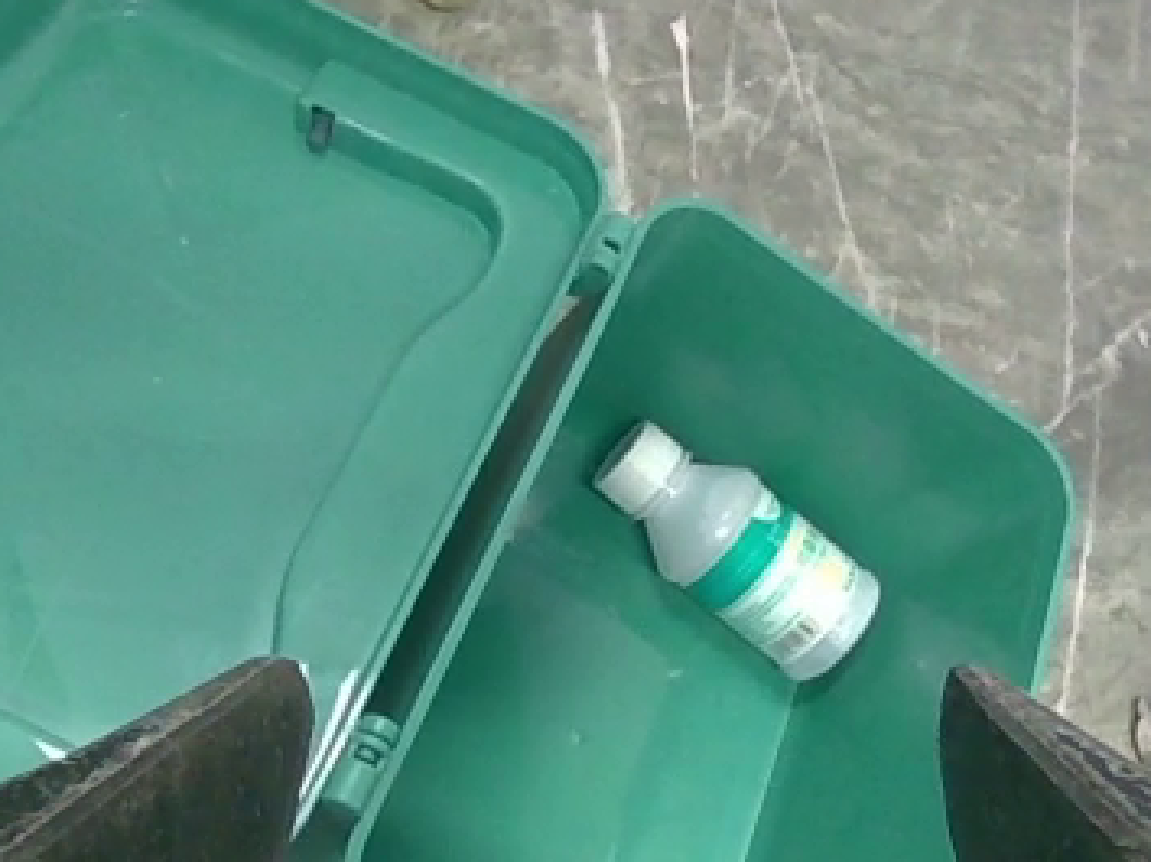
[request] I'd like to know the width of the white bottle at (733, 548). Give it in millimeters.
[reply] Approx. 39 millimeters.
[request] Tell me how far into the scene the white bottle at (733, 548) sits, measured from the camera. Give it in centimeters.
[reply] Approx. 41.3 centimeters.
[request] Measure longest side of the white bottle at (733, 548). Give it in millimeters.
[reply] Approx. 102 millimeters.
